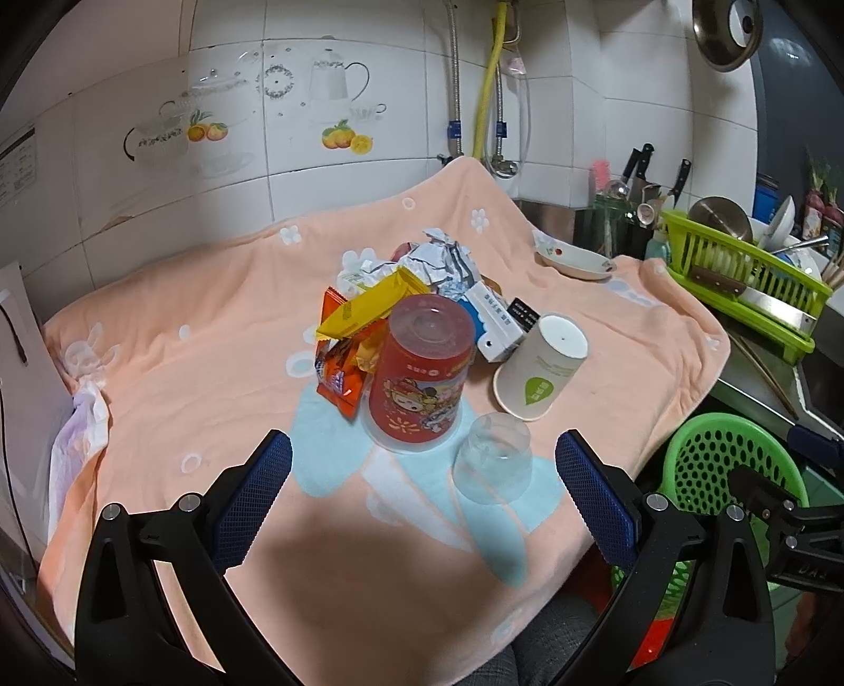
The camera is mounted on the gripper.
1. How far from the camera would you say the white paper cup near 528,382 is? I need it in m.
0.266 meters
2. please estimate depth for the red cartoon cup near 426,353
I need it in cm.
19.1 centimeters
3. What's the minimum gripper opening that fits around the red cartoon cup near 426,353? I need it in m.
0.058 meters
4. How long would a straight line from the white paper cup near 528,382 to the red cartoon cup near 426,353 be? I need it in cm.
11.8 centimeters
